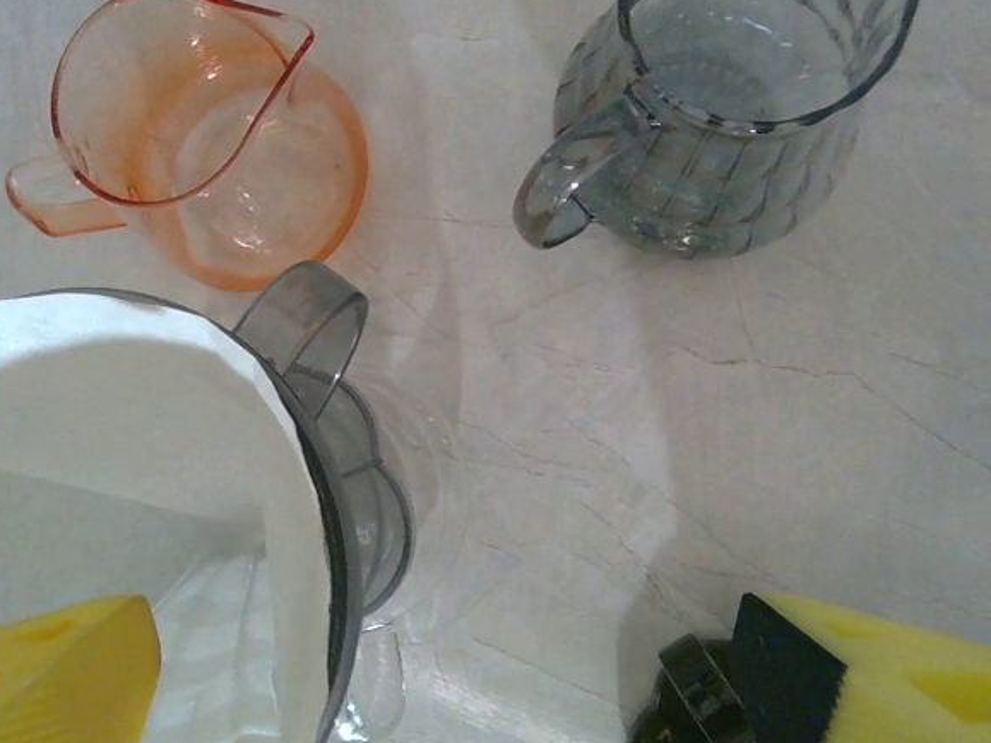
To get my fingers lined up with the white paper filter @ (94, 445), which way and how far do I move sideways, in mm? A rough figure will do. Digits only. Count right as positive. -> -66
Along the gripper frame's vertical axis, how far is the white paper filter @ (94, 445) from where the gripper points, in mm? A rough figure will do. Digits only. Positive means up. -> 5
